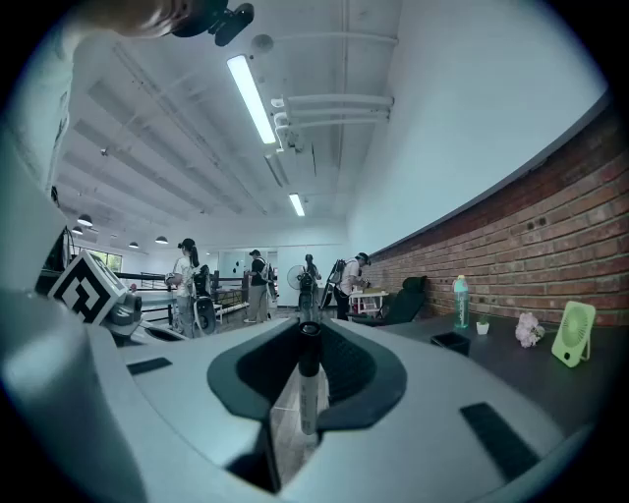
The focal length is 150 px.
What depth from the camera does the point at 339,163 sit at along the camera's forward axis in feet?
8.838

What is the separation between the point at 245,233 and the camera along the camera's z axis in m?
5.348

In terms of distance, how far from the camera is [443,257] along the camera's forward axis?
100.9 cm

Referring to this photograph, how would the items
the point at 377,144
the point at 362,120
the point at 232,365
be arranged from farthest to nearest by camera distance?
1. the point at 377,144
2. the point at 362,120
3. the point at 232,365

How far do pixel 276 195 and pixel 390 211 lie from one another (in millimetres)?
3520

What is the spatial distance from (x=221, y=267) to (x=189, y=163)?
3.805 m

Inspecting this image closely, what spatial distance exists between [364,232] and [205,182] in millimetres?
4336

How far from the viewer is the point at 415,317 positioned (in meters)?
1.391

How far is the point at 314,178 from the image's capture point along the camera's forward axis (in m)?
3.314

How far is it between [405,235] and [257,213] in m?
5.227

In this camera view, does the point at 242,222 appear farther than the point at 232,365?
Yes

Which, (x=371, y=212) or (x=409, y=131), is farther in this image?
(x=371, y=212)

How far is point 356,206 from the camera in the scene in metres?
3.700

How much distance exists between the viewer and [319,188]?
12.080ft

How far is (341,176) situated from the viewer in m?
3.114

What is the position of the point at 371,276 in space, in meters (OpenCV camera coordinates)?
(1.308, 0.645, 3.116)

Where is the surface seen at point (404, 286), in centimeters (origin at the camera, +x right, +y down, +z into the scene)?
(100.0, 42.6, 144.3)

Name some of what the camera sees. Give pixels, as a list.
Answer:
- marker [310, 396]
